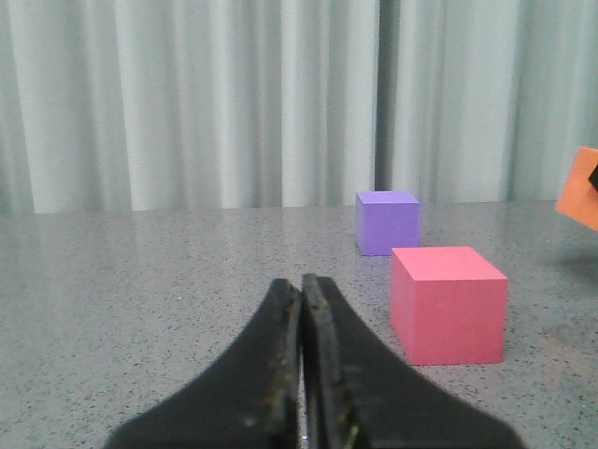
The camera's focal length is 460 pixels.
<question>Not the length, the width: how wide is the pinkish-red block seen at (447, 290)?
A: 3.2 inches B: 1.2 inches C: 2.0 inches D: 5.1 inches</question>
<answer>A</answer>
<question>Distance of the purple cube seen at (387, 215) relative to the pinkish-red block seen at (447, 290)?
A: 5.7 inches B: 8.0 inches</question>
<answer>B</answer>
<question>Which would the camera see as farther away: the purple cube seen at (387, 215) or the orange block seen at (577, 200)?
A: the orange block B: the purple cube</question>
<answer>B</answer>
